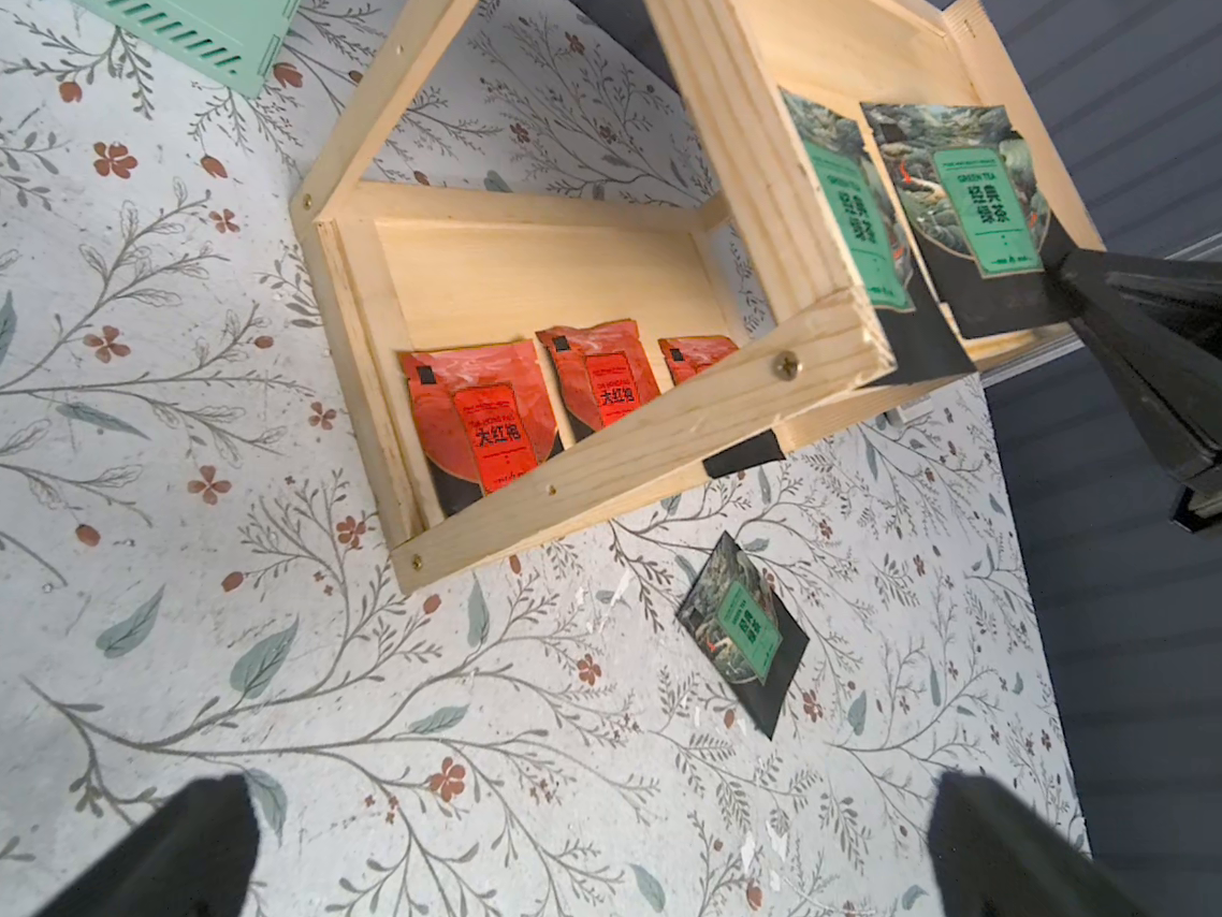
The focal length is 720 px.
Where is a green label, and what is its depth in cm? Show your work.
Location: (974, 173)
Edge pixels: (961, 148), (1016, 272)
Span in the image = √((1016 - 961)² + (272 - 148)²) = 136 px
True span ≈ 5.5 cm
Depth = focal length · true span / span in the image = 720 · 5.5 / 136 = 29.1 cm
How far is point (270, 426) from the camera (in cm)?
30.3
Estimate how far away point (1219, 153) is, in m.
0.68
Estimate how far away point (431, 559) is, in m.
0.29
